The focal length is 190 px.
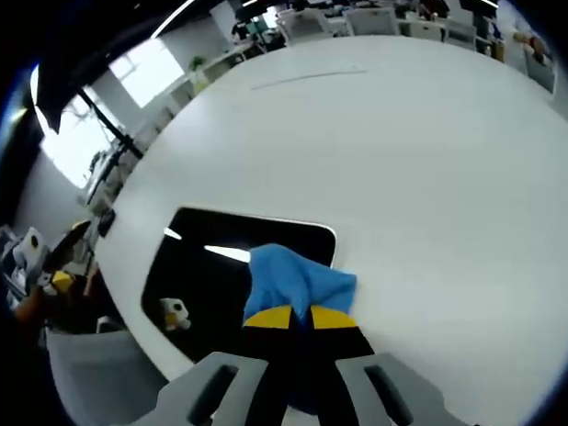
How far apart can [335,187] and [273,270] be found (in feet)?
0.329

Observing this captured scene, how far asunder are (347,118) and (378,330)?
0.795 feet

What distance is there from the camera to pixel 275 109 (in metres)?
0.312

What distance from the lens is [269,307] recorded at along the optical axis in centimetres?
11.0

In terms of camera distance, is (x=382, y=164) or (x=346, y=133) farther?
(x=346, y=133)

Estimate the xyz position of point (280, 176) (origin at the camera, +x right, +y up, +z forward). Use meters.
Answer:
(-0.004, 0.040, 0.211)

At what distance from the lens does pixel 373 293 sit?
11.8cm

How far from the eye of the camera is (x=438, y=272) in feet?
0.342

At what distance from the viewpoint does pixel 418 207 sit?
0.135 metres

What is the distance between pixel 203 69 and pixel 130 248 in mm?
4108

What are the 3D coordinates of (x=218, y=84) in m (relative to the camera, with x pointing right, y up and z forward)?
(-0.304, 0.587, 0.708)

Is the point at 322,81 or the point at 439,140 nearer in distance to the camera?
the point at 439,140

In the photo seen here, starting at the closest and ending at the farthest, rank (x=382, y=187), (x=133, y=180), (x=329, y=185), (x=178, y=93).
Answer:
(x=382, y=187)
(x=329, y=185)
(x=133, y=180)
(x=178, y=93)

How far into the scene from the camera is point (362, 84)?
27.3 cm

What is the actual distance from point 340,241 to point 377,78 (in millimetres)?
334

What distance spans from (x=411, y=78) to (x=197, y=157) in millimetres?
441

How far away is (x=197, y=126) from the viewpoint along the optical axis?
44.3cm

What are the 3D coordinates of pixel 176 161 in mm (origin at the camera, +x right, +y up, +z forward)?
(-234, 115, 367)

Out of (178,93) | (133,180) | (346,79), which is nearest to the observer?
(346,79)

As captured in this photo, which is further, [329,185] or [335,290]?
[329,185]

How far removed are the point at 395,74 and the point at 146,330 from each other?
596 millimetres

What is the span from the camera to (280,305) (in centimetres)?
10.7

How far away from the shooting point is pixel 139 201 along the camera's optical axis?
1.188ft
